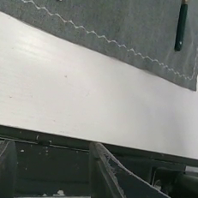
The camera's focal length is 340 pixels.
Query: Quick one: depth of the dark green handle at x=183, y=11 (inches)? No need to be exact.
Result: 24
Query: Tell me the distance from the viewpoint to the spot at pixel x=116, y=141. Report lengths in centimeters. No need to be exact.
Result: 50
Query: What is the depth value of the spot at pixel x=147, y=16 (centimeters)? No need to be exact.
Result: 52
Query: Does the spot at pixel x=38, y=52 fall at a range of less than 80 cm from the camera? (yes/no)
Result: Yes
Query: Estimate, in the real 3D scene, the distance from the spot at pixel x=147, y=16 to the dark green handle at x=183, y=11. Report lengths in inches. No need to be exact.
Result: 4
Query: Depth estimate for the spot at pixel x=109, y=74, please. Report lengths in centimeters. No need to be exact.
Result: 47
